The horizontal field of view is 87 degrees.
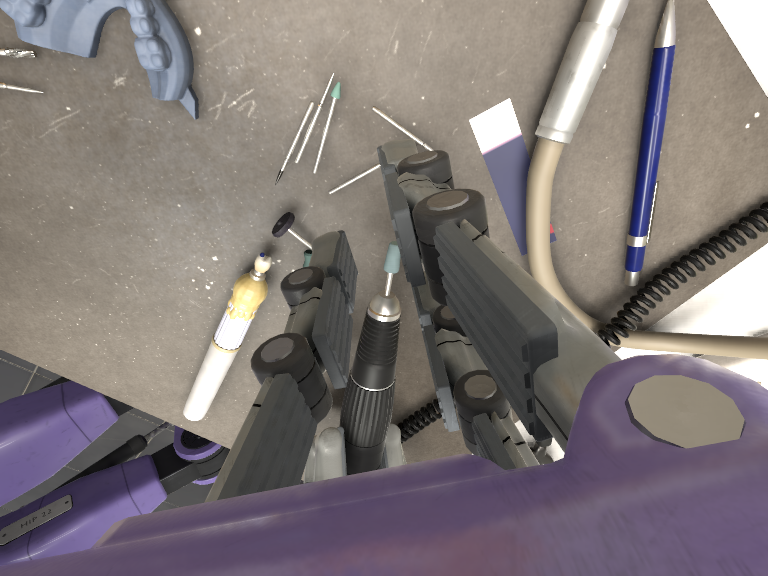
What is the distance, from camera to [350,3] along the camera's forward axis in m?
0.170

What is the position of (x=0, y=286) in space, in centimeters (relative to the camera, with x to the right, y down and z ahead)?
(-21.9, -0.1, 23.3)

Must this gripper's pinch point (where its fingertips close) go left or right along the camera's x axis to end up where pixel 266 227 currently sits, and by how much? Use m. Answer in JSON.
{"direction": "left", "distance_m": 0.061}

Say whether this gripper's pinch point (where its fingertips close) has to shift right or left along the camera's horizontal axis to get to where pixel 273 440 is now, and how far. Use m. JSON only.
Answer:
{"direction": "left", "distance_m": 0.020}

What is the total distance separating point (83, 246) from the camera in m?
0.222

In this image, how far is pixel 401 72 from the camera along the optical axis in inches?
7.23

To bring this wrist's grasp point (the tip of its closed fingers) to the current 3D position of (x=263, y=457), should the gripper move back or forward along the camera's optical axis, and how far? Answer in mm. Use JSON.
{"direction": "back", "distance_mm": 69}

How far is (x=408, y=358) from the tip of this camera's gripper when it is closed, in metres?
0.137

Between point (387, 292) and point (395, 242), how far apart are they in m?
0.023

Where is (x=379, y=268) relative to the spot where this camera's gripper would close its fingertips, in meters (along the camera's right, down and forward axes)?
(0.000, -0.004, 0.089)

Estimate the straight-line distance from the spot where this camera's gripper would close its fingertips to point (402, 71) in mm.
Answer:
98

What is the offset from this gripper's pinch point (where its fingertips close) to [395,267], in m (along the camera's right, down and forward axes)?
(0.007, -0.002, 0.024)

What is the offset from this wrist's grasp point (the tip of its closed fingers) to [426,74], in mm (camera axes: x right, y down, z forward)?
(22, -90, 38)

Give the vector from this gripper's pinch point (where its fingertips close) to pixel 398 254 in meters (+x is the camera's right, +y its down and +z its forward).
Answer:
(0.009, -0.007, 0.022)

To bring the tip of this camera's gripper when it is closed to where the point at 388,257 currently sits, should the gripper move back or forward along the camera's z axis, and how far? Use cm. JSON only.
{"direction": "forward", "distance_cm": 2.3}

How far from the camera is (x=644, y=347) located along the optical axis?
0.257 meters

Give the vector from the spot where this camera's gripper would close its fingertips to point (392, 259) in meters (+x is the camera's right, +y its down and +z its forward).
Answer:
(0.006, -0.005, 0.022)

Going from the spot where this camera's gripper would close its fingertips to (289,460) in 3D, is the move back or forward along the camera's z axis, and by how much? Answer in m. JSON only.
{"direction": "back", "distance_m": 0.059}
